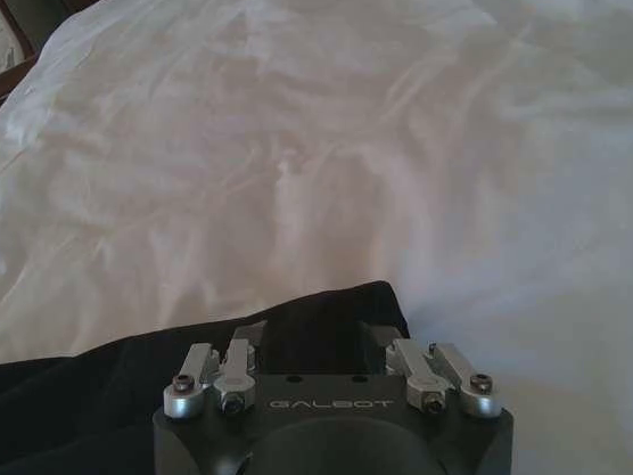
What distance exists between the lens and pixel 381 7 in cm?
55.1

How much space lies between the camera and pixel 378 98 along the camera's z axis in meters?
0.432

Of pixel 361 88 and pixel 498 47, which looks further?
pixel 361 88

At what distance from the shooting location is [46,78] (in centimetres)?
96.2

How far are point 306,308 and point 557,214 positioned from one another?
0.147 meters

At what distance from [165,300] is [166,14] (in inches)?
31.24

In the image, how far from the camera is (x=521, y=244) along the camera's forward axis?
0.250 metres

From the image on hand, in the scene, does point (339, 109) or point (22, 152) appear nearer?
point (339, 109)

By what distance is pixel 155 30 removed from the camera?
866 mm

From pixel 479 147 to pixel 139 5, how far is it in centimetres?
106.4

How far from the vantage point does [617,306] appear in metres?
0.210

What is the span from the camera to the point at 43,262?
429mm

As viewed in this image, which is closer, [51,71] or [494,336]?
[494,336]

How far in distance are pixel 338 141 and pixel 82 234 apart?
0.275 meters

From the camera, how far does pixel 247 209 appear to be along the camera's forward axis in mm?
379

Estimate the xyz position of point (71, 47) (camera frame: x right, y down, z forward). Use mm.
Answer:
(-619, -481, 1084)

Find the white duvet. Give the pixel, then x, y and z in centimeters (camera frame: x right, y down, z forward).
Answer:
(391, 140), at (5.8, -7.6, 35.3)

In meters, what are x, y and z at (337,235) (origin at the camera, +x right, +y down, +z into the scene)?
(0.014, -0.002, 0.314)
